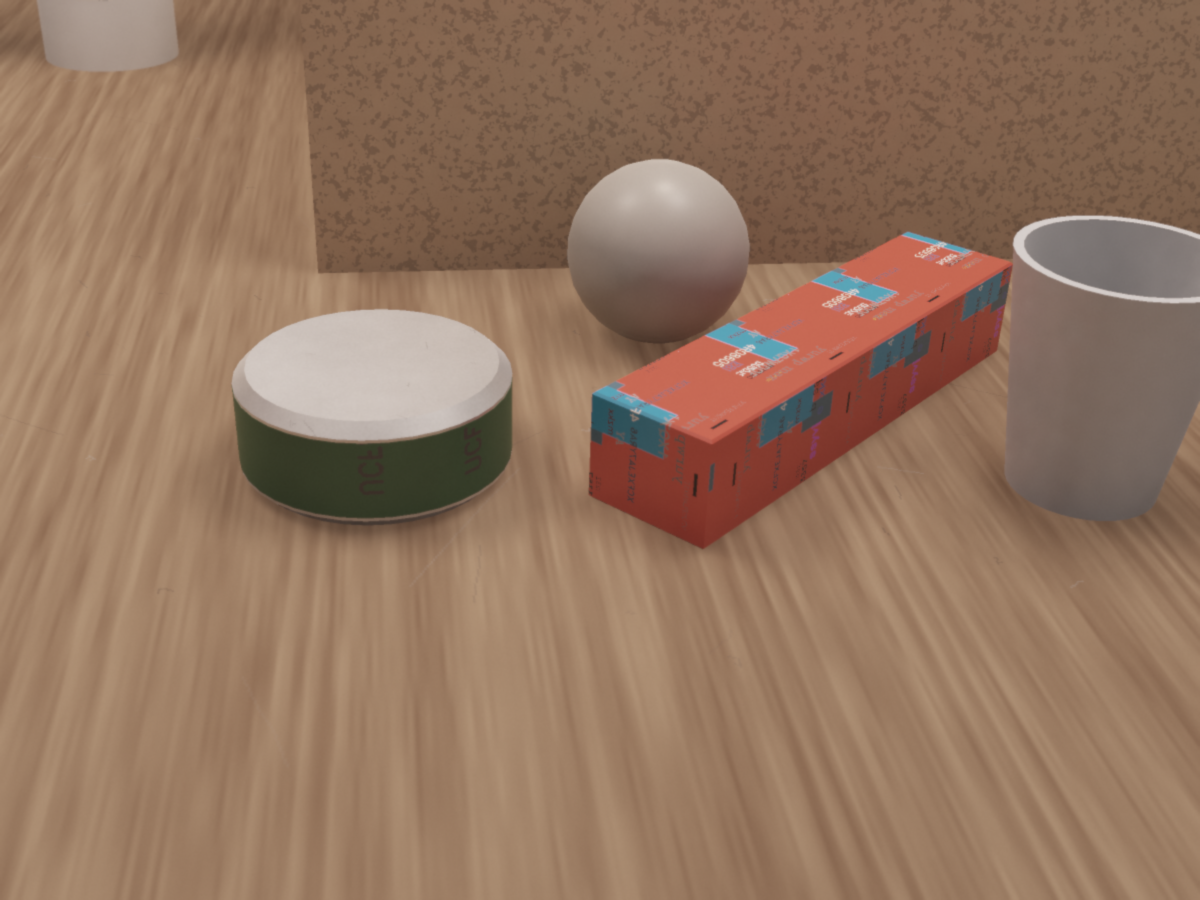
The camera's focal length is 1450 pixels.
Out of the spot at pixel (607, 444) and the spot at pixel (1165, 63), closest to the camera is the spot at pixel (607, 444).
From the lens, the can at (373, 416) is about 0.414m away.
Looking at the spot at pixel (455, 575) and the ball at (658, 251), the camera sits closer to the spot at pixel (455, 575).
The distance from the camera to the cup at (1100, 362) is 0.413m.
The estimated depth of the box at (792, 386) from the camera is 0.436m.
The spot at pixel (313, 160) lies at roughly 0.569m from the camera.
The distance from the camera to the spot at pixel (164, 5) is 0.848m.
